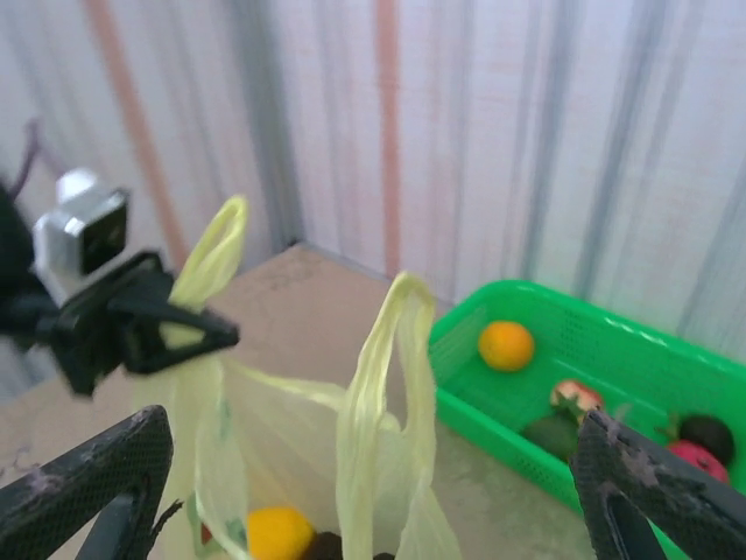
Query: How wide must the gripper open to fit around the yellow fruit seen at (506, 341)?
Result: ~7.5 cm
